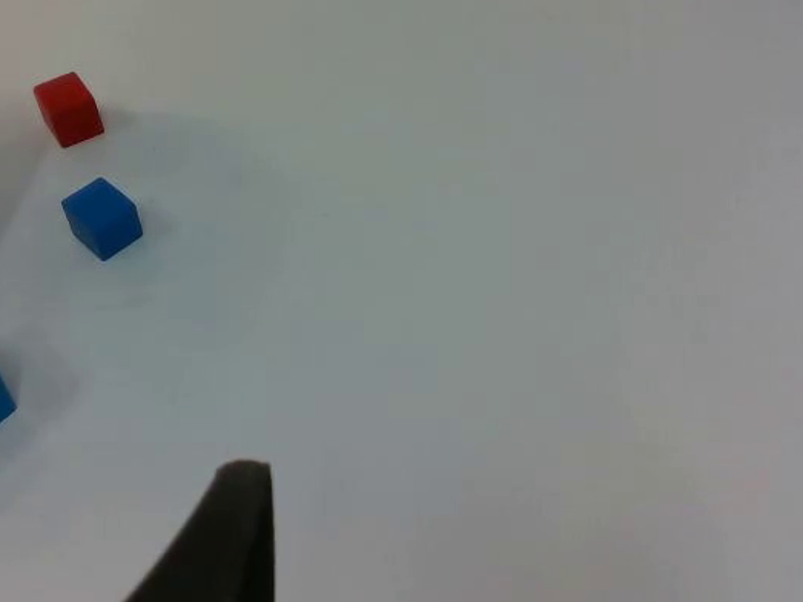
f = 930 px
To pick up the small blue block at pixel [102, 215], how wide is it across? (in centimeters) approx. 3.6 cm
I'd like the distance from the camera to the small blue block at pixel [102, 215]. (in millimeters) approx. 503 mm
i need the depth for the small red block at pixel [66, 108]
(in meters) approx. 0.560 m
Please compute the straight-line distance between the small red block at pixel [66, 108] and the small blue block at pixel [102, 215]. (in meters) approx. 0.095 m
